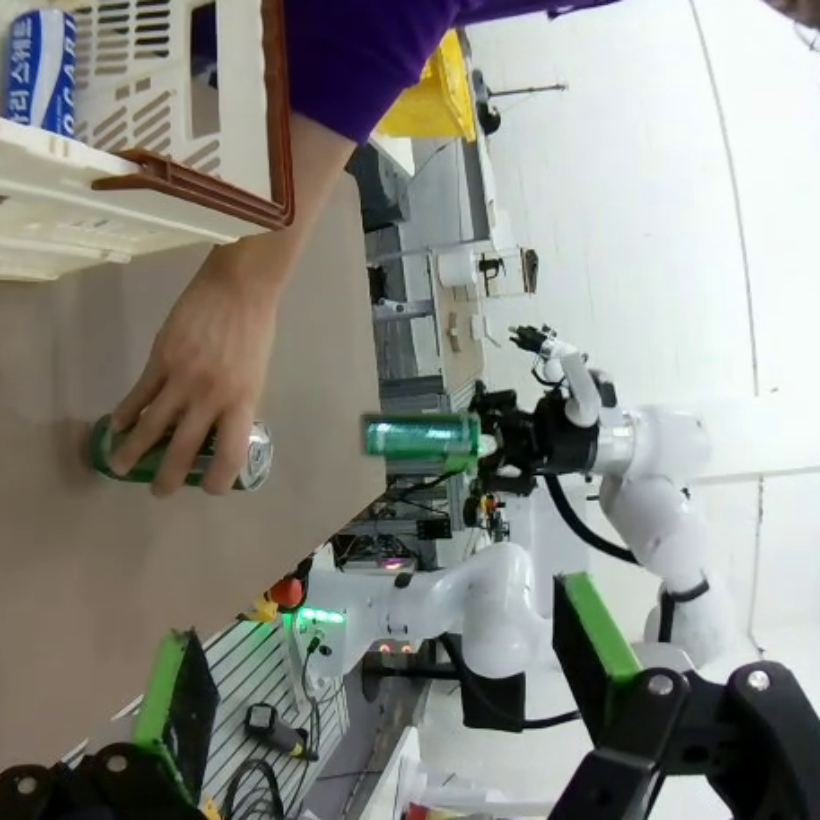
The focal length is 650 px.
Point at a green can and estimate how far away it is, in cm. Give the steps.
Position in the image: (447, 438)
Edges: (421, 415), (421, 460)
Span in the image = 460 - 415 = 45 px
Actual span ≈ 5.1 cm
Depth = focal length · actual span / span in the image = 650 · 5.1 / 45 = 73.7 cm
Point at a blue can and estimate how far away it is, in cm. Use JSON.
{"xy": [40, 49], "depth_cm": 35.9}
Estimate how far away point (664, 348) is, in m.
4.463
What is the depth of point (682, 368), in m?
4.424
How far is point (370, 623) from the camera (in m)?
1.081
